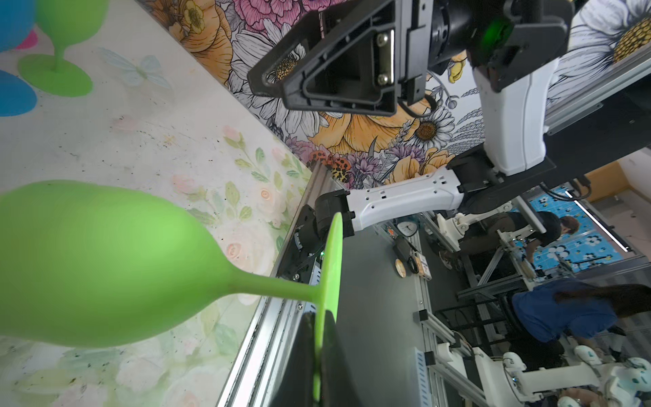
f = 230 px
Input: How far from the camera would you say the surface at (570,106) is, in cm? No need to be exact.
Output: About 52cm.
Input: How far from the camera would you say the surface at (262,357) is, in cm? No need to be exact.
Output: About 35cm.
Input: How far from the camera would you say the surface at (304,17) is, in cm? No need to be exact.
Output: About 18cm.
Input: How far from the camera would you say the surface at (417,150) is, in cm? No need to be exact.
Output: About 68cm.
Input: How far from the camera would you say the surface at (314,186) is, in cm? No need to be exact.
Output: About 66cm.
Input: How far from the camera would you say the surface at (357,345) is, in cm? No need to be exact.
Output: About 48cm.
